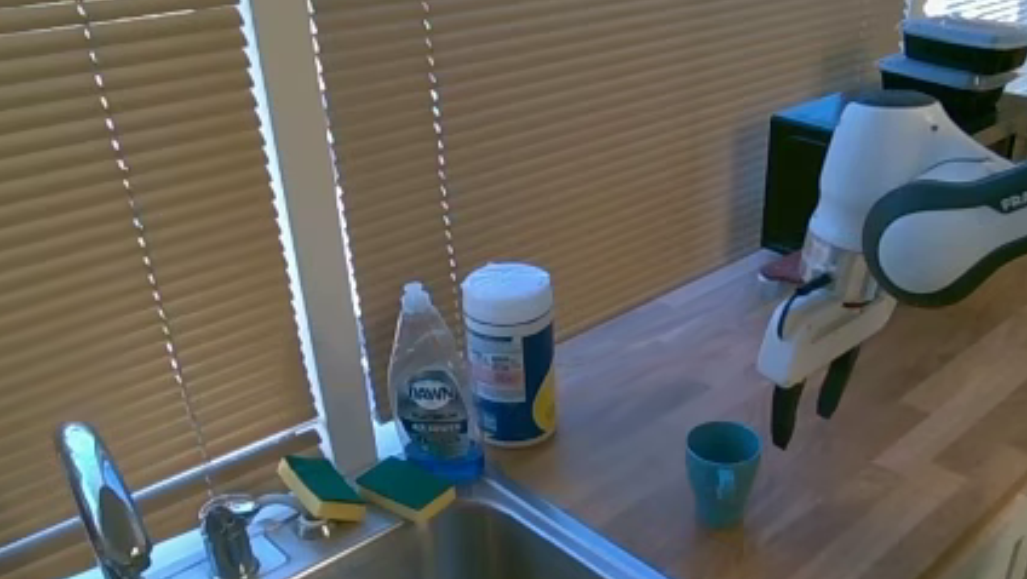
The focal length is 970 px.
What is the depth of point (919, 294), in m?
0.748
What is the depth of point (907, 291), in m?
0.752
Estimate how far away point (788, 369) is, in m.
0.875
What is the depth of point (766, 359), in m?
0.886
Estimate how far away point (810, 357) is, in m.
0.897
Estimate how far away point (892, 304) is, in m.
0.988
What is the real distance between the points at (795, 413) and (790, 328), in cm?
12.0
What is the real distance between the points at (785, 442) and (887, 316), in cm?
16.9
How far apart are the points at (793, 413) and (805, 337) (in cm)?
10.5
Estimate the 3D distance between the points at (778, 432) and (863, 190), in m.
0.262
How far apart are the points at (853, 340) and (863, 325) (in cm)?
1.8
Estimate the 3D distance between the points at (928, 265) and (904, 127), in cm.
13.9
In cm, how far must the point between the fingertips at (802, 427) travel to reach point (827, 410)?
4.0
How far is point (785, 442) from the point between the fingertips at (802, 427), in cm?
5.0
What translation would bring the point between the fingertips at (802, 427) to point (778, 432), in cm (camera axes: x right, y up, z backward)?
-3.3, -0.3, 4.1
